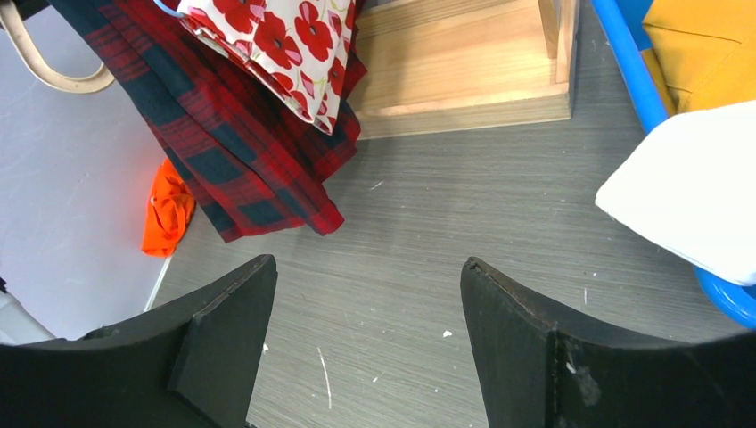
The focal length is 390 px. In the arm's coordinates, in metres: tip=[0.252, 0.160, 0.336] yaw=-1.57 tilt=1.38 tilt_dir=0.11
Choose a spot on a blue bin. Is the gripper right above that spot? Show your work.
Blue bin: at (741, 308)
Where the gripper would land: (519, 361)
Gap right in the picture ≈ 0.159 m
Gap up in the picture ≈ 0.008 m
Picture right, in the arm's axes = (cos(yaw), sin(yaw)) = (cos(-1.57), sin(-1.57)) = (0.001, -1.000)
Picture up, in the arm's axes = (-sin(yaw), cos(yaw)) = (1.000, 0.001)
Move = gap right · picture right + gap up · picture up = 0.159 · (0.001, -1.000) + 0.008 · (1.000, 0.001) = (0.008, -0.159) m
Target = tip + move = (0.252, 0.160) + (0.008, -0.159) = (0.260, 0.001) m
Length of the move = √(0.008² + (-0.159)²) = 0.159 m
Lined up (within 0.02 m)? 0.159 ≥ 0.02, so no
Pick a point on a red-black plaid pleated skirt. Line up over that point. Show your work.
Red-black plaid pleated skirt: at (253, 158)
Where the gripper would land: (519, 361)
Gap right in the picture ≈ -0.186 m
Gap up in the picture ≈ 0.180 m
Picture right, in the arm's axes = (cos(yaw), sin(yaw)) = (cos(-1.57), sin(-1.57)) = (0.001, -1.000)
Picture up, in the arm's axes = (-sin(yaw), cos(yaw)) = (1.000, 0.001)
Move = gap right · picture right + gap up · picture up = -0.186 · (0.001, -1.000) + 0.180 · (1.000, 0.001) = (0.180, 0.186) m
Target = tip + move = (0.252, 0.160) + (0.180, 0.186) = (0.432, 0.346) m
Length of the move = √(0.180² + 0.186²) = 0.259 m
Lined up to begin with (within 0.02 m)? 0.259 ≥ 0.02, so no
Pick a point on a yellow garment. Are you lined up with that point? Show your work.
Yellow garment: at (702, 30)
Where the gripper would land: (519, 361)
Gap right in the picture ≈ 0.209 m
Gap up in the picture ≈ 0.230 m
Picture right, in the arm's axes = (cos(yaw), sin(yaw)) = (cos(-1.57), sin(-1.57)) = (0.001, -1.000)
Picture up, in the arm's axes = (-sin(yaw), cos(yaw)) = (1.000, 0.001)
Move = gap right · picture right + gap up · picture up = 0.209 · (0.001, -1.000) + 0.230 · (1.000, 0.001) = (0.230, -0.209) m
Target = tip + move = (0.252, 0.160) + (0.230, -0.209) = (0.482, -0.049) m
Length of the move = √(0.230² + (-0.209)²) = 0.311 m
Lined up (within 0.02 m)? 0.311 ≥ 0.02, so no
